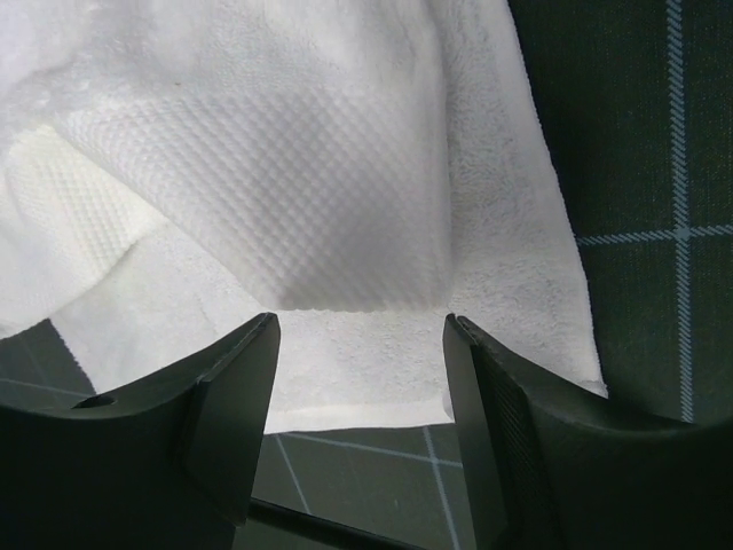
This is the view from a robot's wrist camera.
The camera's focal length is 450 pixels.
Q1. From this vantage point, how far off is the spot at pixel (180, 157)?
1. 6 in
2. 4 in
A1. 1.

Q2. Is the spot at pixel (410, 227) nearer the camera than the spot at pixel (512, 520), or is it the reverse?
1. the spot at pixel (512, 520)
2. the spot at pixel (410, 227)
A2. 1.

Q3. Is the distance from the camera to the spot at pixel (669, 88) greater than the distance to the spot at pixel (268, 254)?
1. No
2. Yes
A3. 1.

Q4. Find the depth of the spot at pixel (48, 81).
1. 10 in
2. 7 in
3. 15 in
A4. 2.

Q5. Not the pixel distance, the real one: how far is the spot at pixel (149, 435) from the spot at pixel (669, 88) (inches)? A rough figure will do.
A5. 6 in

